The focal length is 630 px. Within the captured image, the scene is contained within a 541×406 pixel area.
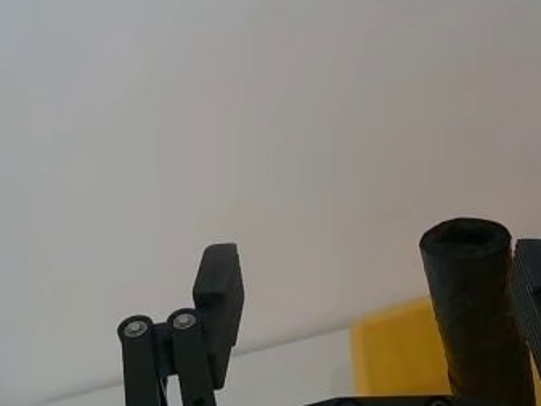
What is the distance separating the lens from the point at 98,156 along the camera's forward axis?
478 mm

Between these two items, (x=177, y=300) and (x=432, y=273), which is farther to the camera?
(x=177, y=300)

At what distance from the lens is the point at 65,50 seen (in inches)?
17.95

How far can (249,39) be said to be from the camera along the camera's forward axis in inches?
17.56

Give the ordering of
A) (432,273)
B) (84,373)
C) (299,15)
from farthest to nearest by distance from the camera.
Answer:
(84,373), (299,15), (432,273)

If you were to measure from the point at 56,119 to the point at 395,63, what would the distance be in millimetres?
244

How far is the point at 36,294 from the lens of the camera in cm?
52.4

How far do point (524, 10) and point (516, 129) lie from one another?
88mm

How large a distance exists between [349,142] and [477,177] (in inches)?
4.20

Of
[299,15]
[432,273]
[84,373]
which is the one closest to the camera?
[432,273]

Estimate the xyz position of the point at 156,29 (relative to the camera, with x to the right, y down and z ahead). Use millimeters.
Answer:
(-77, -119, 447)

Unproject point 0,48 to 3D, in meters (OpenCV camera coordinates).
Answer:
(-0.182, -0.105, 0.458)

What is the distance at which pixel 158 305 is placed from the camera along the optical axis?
0.524 meters

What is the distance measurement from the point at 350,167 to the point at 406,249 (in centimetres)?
8.4

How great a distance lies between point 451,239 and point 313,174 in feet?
0.567

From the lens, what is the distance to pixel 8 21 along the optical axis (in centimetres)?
45.1

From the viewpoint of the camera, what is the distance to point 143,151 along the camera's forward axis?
0.477 m

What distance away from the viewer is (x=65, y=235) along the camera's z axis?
50.2 cm

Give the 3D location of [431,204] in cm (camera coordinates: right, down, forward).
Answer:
(12.7, 0.1, 48.9)

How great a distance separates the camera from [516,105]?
0.460 metres

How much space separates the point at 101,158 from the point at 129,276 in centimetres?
9.8

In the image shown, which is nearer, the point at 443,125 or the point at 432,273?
the point at 432,273
